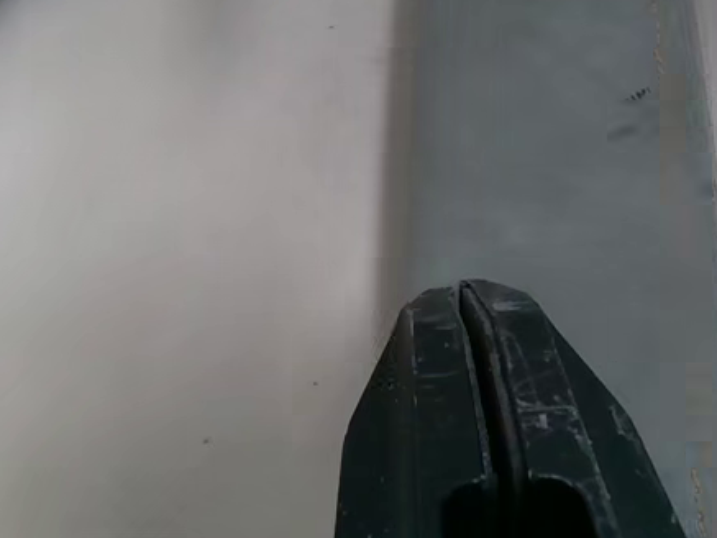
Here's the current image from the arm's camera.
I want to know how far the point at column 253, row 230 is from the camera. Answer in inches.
approx. 6 in
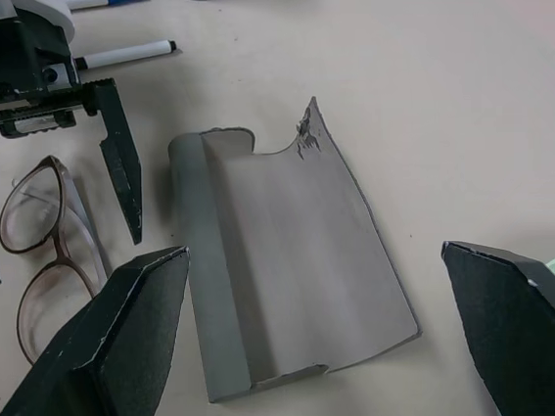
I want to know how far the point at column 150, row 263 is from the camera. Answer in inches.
approx. 3 in
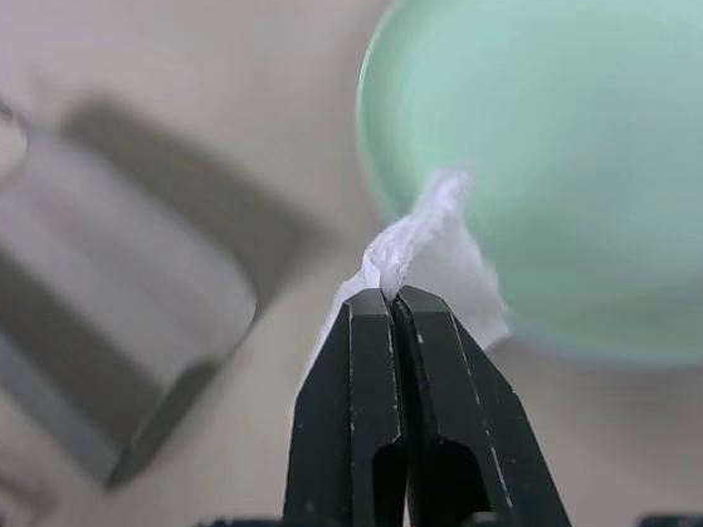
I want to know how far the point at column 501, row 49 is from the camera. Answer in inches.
approx. 9 in
